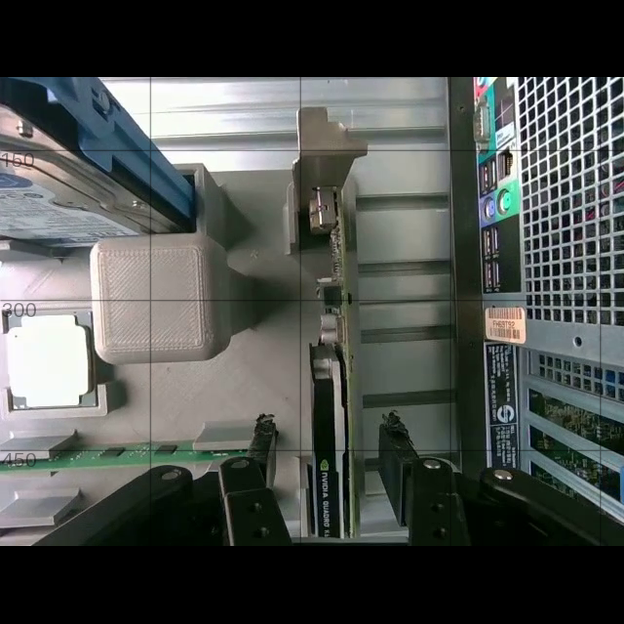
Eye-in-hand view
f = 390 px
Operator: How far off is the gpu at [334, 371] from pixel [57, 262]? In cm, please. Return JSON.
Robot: {"value_cm": 18}
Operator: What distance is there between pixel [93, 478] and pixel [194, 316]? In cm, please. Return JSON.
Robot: {"value_cm": 20}
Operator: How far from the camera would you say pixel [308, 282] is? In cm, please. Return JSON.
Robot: {"value_cm": 23}
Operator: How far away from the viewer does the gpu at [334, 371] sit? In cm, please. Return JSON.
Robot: {"value_cm": 15}
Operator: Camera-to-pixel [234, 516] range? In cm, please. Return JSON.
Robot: {"value_cm": 8}
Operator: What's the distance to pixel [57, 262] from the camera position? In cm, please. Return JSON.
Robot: {"value_cm": 22}
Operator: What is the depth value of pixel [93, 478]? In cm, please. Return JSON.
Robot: {"value_cm": 22}
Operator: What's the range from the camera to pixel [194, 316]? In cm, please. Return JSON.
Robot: {"value_cm": 8}
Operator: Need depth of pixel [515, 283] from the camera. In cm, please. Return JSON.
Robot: {"value_cm": 18}
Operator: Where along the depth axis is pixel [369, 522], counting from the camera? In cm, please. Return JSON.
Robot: {"value_cm": 24}
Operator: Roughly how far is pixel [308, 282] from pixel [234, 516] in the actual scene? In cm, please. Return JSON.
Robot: {"value_cm": 16}
